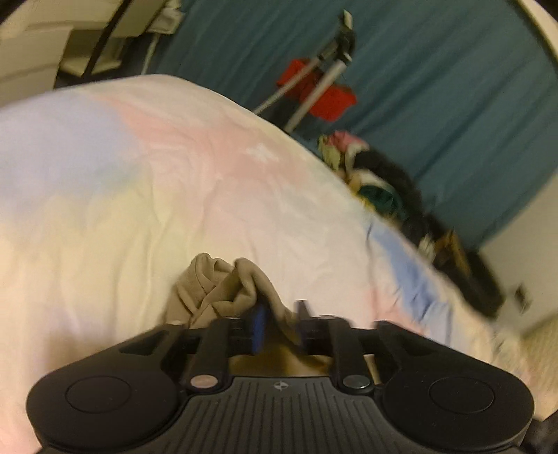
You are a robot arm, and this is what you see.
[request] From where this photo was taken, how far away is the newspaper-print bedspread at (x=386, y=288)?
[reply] no newspaper-print bedspread visible
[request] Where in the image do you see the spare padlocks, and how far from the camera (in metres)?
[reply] not visible
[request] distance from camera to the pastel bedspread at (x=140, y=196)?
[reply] 0.26 m
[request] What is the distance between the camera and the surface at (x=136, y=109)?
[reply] 0.34 m
